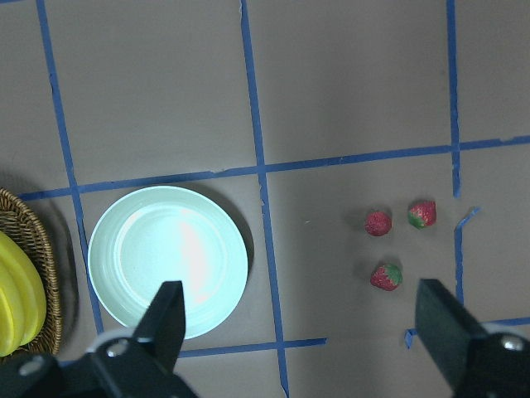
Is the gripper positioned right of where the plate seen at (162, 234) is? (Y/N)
Y.
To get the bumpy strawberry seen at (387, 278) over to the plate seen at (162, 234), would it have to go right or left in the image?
left
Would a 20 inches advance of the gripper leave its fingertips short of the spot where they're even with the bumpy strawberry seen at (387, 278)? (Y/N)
N.
